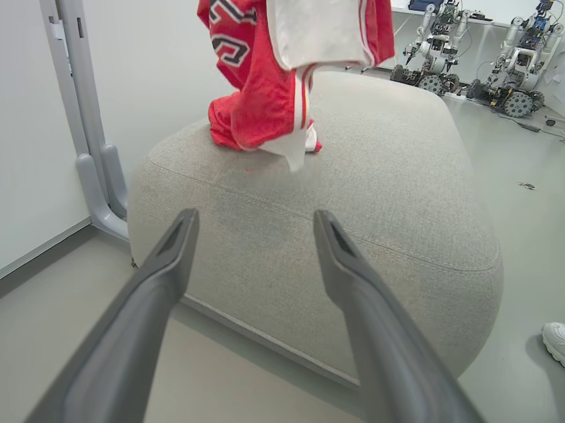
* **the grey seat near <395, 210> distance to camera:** 14.7 inches
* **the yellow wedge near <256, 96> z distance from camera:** Not visible
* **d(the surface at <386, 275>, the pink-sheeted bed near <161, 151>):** Not in view
